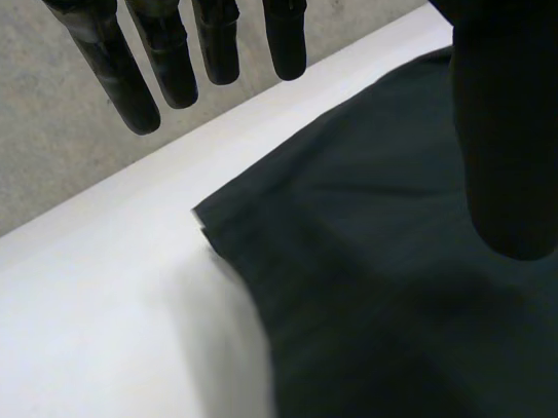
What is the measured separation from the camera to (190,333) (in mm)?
266

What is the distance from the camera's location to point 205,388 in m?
0.228

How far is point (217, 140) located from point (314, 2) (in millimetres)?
315

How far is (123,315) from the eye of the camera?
0.307 meters

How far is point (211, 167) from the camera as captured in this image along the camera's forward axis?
50.2 cm

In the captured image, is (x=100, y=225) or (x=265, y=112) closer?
(x=100, y=225)

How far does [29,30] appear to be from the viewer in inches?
21.55

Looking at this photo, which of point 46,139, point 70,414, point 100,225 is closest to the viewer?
point 70,414

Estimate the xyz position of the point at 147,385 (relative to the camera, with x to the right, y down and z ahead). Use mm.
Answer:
(-78, 106, 243)

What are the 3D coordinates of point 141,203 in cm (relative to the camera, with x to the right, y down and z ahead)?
(-16.5, -0.6, 48.9)

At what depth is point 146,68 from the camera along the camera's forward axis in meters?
0.616

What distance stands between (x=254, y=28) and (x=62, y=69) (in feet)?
0.979

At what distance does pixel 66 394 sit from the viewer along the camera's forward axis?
256 mm

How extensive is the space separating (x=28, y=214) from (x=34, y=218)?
0.034 ft

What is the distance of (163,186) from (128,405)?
1.041 feet

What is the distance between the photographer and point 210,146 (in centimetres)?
57.7

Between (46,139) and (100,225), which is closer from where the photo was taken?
(100,225)

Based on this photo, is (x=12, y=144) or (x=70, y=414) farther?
(x=12, y=144)

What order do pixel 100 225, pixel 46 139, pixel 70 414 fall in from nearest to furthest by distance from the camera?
pixel 70 414 < pixel 100 225 < pixel 46 139

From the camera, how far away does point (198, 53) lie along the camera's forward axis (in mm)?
640

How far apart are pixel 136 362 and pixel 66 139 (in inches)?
18.13

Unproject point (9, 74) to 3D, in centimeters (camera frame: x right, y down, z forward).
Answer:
(-36.7, -18.4, 55.5)

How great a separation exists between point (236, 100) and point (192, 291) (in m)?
0.462
